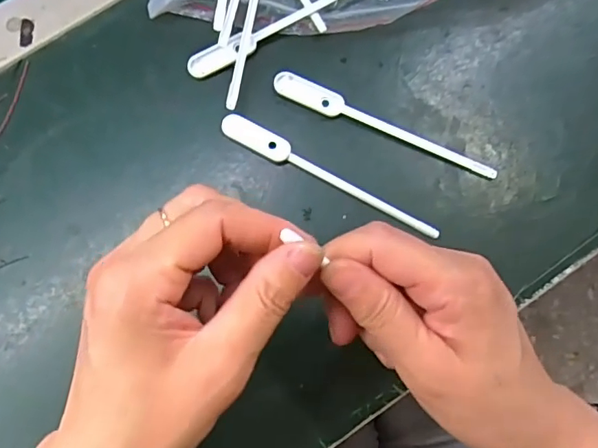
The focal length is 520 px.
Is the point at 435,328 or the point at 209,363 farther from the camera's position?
the point at 435,328

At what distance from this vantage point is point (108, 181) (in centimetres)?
31.9

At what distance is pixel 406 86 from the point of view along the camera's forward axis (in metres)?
0.328

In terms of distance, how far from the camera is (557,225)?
316mm

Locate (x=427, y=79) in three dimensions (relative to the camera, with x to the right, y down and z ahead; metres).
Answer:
(0.080, -0.091, 0.327)

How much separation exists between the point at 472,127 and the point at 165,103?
192mm

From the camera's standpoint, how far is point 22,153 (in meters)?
0.317

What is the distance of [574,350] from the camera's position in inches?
39.66

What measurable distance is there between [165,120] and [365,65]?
0.130 m

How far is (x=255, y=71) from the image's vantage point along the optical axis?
1.071ft

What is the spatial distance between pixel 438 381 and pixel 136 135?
0.742 ft

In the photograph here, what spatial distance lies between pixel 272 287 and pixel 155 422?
0.205ft

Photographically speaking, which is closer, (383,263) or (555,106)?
(383,263)

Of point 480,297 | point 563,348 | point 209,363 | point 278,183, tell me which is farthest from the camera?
point 563,348

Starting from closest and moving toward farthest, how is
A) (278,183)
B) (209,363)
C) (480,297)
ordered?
(209,363) < (480,297) < (278,183)

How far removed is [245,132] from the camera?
12.49 inches

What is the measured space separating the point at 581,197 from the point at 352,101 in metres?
0.152

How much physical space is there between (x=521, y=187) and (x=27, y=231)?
29.9 centimetres

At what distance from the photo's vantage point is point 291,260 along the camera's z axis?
19.8cm

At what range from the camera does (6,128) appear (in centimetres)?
31.9

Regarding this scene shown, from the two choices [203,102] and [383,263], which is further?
[203,102]

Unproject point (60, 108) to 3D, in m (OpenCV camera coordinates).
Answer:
(-0.146, -0.071, 0.321)

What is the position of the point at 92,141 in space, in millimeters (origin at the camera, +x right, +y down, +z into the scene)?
(-126, -51, 320)
